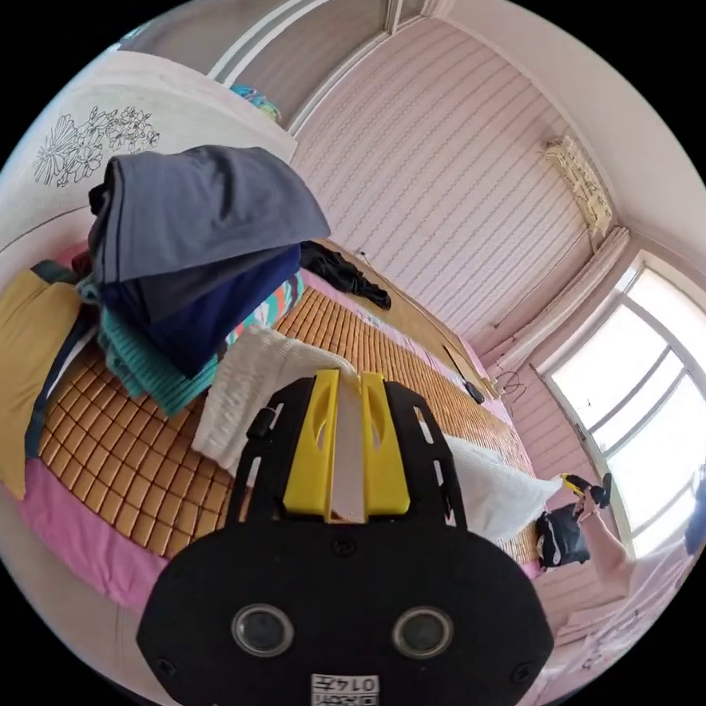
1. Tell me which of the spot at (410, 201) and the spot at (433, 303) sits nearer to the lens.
The spot at (410, 201)
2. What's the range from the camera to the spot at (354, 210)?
1.62 metres
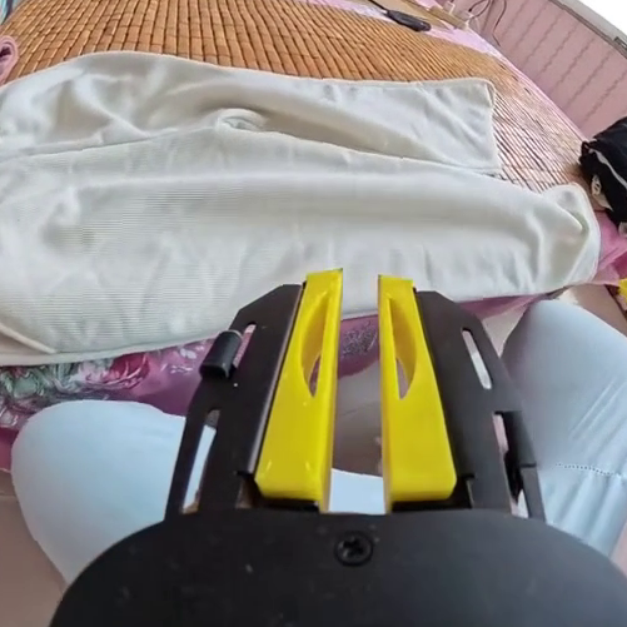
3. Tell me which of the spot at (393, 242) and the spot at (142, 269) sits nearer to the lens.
The spot at (142, 269)
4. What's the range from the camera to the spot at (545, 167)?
0.67 metres
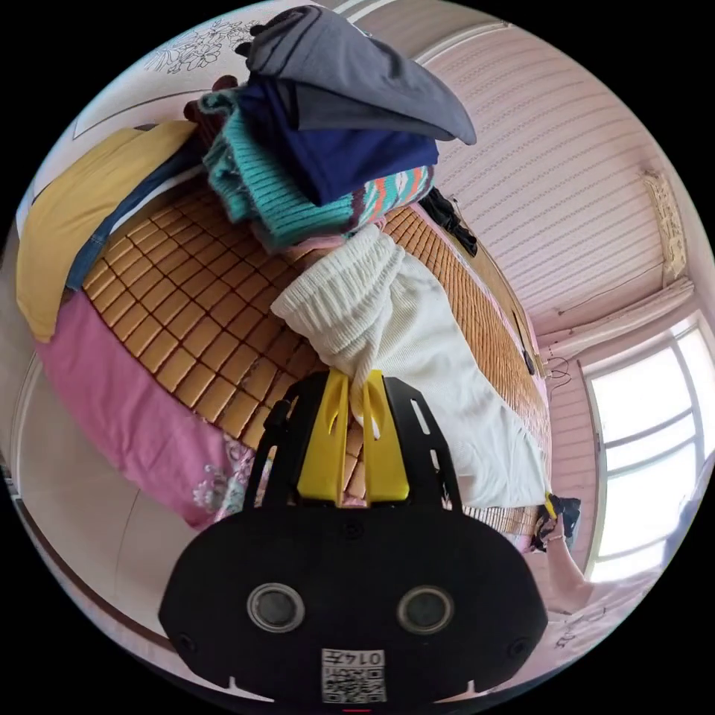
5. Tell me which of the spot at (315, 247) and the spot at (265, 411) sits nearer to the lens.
The spot at (265, 411)
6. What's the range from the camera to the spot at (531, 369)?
1.01 metres
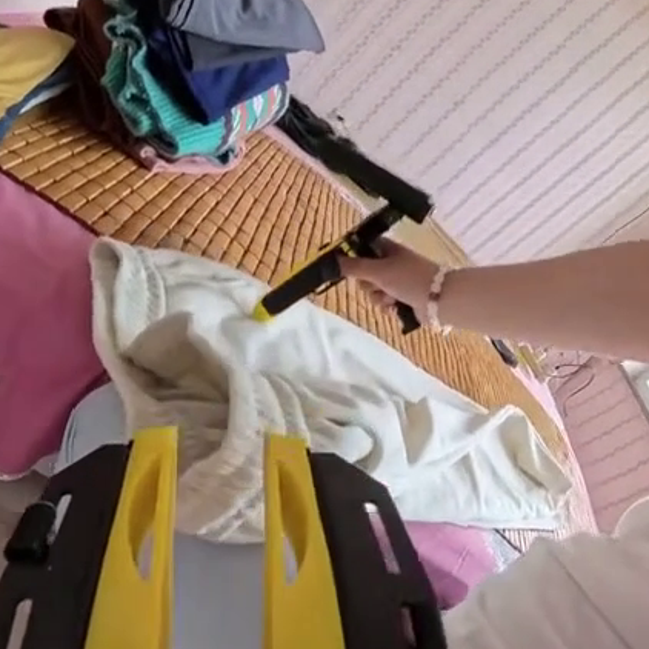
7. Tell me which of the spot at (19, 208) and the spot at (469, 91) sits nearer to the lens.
The spot at (19, 208)
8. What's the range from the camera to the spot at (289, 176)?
1.05 metres
